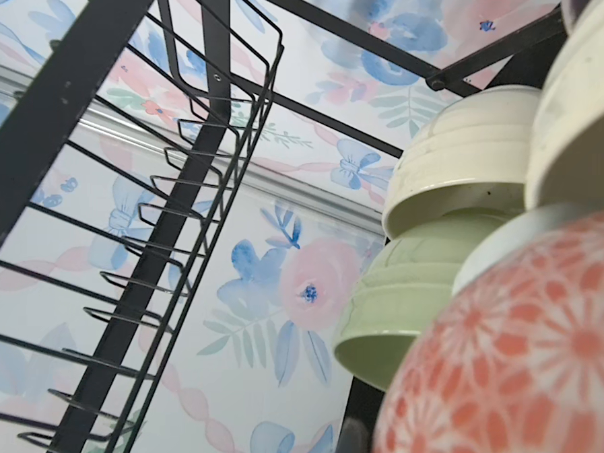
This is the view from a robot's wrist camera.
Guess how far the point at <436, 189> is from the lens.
178mm
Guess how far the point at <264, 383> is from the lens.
692mm
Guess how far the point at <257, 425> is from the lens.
678mm
